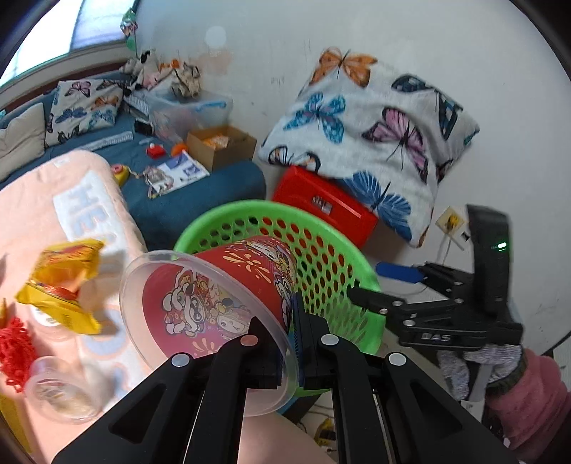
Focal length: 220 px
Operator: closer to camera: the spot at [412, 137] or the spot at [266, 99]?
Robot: The spot at [412, 137]
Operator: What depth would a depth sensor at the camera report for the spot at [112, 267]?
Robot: 180 mm
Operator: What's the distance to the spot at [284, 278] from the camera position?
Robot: 121 mm
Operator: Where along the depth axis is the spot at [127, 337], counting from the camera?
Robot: 145 mm
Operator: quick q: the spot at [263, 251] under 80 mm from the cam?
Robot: No
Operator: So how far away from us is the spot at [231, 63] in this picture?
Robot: 797 mm
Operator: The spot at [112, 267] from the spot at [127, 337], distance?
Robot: 81 mm
